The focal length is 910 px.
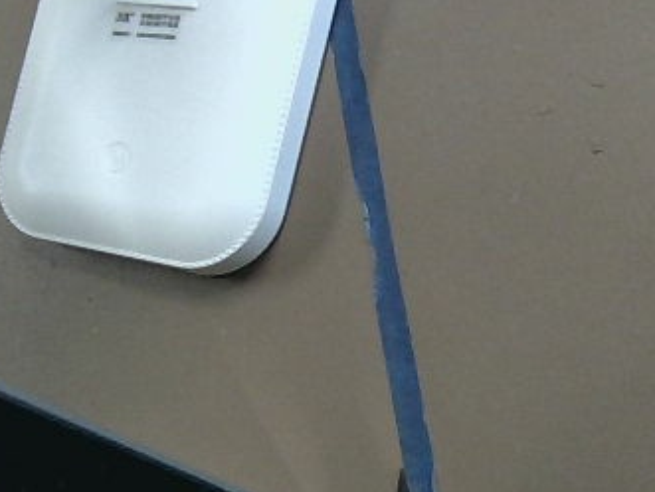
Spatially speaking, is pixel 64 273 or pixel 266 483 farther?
pixel 64 273

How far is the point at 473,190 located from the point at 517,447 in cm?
8.3

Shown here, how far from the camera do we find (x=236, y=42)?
1.051 ft

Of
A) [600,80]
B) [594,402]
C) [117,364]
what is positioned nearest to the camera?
[594,402]

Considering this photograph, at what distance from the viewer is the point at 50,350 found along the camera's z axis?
0.348 metres

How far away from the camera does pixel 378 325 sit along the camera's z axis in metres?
0.302

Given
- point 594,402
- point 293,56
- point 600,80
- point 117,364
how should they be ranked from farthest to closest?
point 117,364
point 293,56
point 600,80
point 594,402

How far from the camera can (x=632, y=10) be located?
29.2 centimetres

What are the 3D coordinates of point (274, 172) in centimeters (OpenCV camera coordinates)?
(-1.8, -2.4, 31.0)

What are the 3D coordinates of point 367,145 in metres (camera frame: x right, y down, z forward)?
(0.014, -0.034, 0.316)

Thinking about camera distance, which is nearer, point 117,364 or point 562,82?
point 562,82

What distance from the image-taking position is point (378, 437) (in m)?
0.293

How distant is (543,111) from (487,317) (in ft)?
0.224

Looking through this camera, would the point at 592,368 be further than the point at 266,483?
No

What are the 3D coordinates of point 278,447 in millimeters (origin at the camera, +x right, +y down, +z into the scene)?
(-17, 68, 306)

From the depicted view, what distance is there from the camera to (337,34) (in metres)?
0.329

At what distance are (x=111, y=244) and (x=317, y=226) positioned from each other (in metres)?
0.074

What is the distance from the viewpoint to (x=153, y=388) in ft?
1.077

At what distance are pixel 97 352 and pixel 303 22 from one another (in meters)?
0.141

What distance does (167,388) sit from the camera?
326 mm

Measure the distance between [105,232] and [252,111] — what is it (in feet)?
0.225

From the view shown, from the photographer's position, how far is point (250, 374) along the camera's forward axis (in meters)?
0.315

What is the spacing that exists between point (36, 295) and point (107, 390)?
0.051m
